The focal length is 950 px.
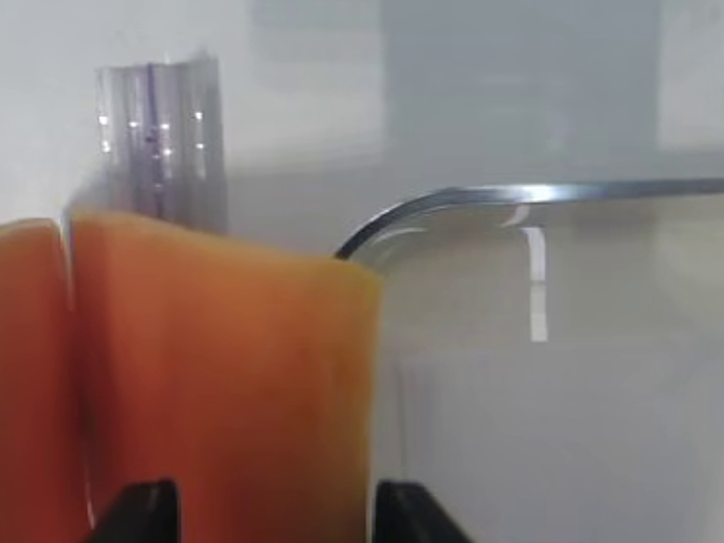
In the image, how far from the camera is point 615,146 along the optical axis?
187 millimetres

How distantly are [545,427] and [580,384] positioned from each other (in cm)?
1.1

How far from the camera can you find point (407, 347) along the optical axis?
0.19 m

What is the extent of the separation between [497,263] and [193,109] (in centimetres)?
6.6

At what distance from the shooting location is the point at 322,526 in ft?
0.36

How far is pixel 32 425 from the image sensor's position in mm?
137

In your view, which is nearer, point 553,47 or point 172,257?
point 172,257

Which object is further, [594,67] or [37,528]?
[594,67]

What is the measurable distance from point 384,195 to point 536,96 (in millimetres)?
33

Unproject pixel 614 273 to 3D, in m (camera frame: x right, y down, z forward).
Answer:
(0.049, 0.000, 0.193)

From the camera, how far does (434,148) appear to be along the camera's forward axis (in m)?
0.18

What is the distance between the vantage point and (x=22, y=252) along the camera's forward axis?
0.14 m

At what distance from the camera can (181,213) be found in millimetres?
182

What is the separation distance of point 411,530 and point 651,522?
119mm

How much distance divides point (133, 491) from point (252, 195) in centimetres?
8.5

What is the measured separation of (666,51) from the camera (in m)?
0.18

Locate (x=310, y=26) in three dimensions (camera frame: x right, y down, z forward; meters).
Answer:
(-0.010, -0.046, 0.179)

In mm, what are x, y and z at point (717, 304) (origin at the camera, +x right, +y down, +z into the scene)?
(69, 7, 195)

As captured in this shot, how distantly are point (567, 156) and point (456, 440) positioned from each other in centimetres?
6.1

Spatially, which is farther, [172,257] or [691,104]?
[691,104]

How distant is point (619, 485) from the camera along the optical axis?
202 mm
